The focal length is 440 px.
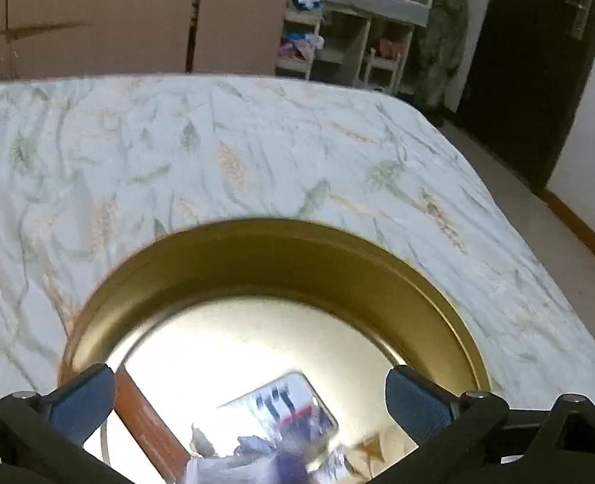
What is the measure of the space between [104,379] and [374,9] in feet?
7.93

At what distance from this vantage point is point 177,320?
341 mm

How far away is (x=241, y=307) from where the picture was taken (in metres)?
0.36

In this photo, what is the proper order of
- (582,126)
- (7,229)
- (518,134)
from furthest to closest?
(518,134)
(582,126)
(7,229)

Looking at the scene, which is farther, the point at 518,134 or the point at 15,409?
the point at 518,134

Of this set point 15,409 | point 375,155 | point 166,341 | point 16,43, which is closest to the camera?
point 15,409

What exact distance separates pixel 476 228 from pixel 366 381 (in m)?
0.28

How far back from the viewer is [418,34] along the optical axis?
2430mm

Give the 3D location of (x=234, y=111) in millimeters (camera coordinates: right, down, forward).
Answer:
(-91, -193, 627)

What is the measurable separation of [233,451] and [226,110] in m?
0.51

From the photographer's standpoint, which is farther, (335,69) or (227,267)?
(335,69)

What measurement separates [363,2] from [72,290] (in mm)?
2234

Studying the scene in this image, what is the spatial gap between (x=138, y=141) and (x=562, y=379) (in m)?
0.56

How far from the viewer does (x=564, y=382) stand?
36.2 cm

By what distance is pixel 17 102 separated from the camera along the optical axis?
1.761 feet

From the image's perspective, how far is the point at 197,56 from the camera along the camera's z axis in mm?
1784

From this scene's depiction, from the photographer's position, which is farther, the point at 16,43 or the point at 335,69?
the point at 335,69

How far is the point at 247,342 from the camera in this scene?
1.125ft

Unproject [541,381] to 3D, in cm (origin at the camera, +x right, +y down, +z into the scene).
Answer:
(23.7, 12.8, 35.9)

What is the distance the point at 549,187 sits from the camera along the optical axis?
2.11 m

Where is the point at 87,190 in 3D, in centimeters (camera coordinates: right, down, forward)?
(-23.0, -5.9, 44.4)

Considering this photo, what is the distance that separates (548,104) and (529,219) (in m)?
0.66

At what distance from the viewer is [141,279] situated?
0.985 feet
